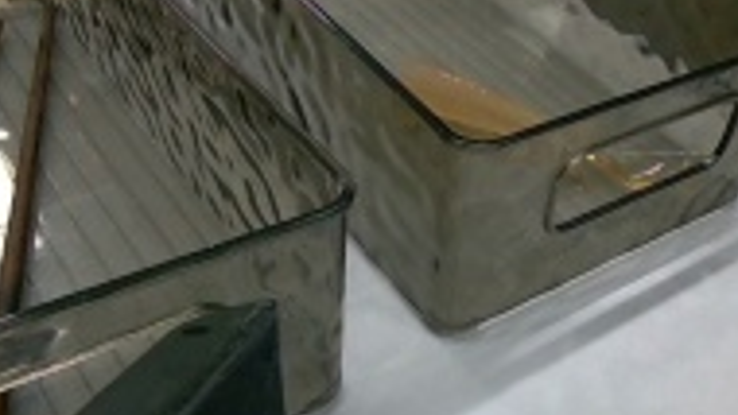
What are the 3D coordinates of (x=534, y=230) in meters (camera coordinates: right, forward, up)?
(0.050, 0.251, -0.007)

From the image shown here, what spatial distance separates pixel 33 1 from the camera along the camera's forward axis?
1.321ft

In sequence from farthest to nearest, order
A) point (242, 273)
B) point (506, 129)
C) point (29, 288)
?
point (506, 129)
point (29, 288)
point (242, 273)

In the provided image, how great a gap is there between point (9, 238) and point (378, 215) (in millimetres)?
113

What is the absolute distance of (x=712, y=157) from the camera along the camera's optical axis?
289 mm

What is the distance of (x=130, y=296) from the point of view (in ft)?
0.589

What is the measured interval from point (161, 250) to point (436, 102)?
5.05 inches

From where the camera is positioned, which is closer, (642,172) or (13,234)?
(13,234)

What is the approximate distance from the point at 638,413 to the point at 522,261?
59 mm

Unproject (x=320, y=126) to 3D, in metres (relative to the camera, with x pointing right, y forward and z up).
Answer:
(-0.014, 0.291, 0.026)

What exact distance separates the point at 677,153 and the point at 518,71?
0.093 metres

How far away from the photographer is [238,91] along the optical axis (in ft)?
0.794

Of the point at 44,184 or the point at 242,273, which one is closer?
the point at 242,273

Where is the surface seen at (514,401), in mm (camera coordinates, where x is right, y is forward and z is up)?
(44, 248, -59)

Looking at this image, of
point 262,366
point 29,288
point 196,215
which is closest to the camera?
point 262,366

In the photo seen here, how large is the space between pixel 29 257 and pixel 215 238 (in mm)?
55

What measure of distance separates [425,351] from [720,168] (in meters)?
0.129

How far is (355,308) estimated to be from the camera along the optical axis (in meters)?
0.278

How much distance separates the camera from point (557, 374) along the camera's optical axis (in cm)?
25.5

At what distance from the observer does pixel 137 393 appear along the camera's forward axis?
3.19 inches

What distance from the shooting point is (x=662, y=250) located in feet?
0.981

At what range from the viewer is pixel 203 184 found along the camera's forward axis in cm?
30.0
